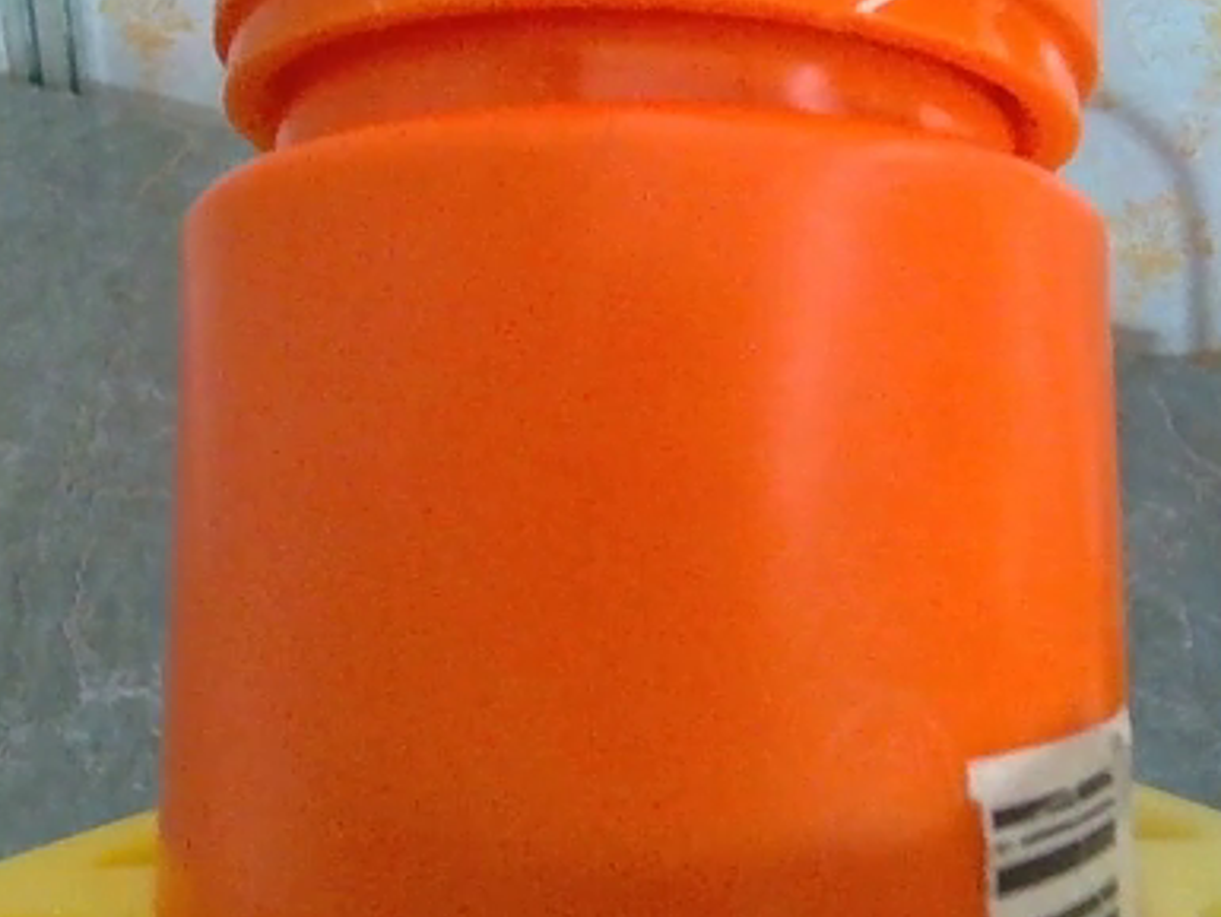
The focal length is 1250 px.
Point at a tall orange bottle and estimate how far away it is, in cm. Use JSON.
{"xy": [648, 572], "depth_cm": 4.9}
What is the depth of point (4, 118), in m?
0.647
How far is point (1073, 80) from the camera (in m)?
0.067
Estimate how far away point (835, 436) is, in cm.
5.0
